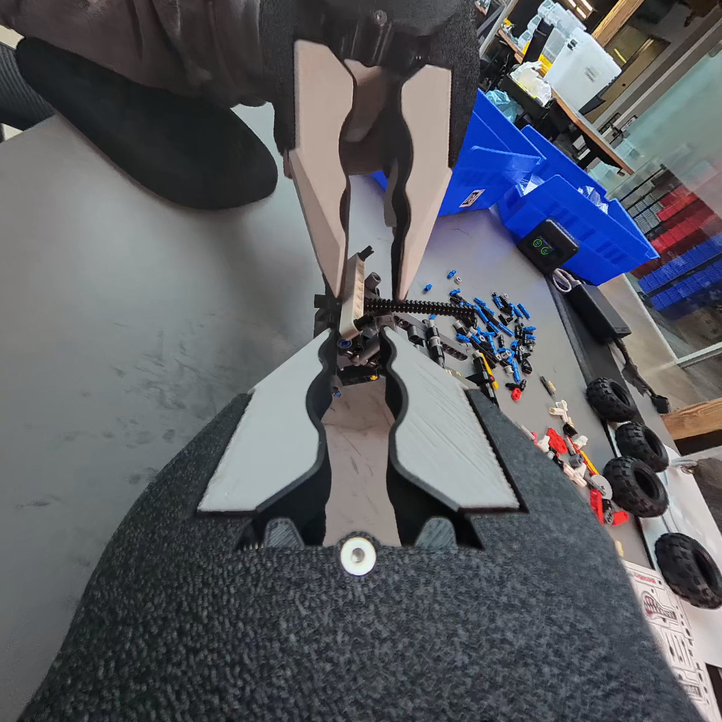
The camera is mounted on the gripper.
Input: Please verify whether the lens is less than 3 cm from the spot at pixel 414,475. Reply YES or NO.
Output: NO.
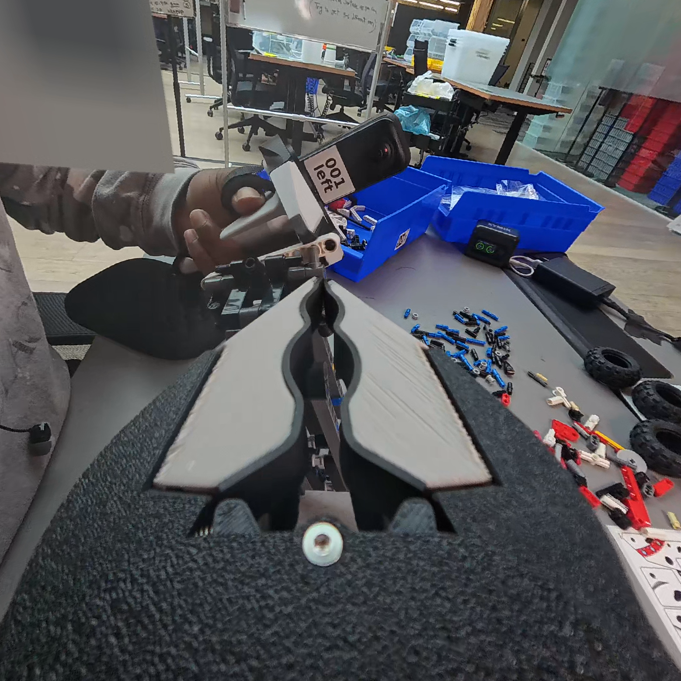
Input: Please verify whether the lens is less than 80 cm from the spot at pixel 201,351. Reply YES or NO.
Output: YES.
